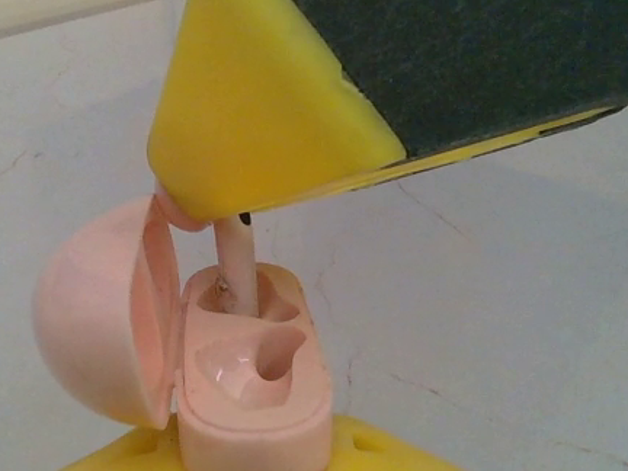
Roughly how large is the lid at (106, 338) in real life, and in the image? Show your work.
Actual size ≈ 2.8 cm
Edge pixels: (106, 214), (106, 415)
Size in the image = 415 - 214 = 201 px
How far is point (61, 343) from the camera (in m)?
0.067
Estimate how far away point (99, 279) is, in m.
0.069
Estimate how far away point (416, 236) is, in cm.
32.7
